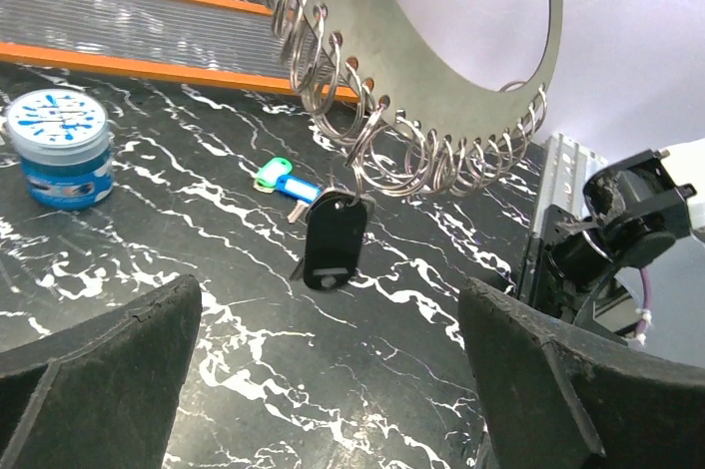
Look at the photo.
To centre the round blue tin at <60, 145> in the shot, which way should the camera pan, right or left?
Left.

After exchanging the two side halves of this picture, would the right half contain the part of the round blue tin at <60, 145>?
Yes.

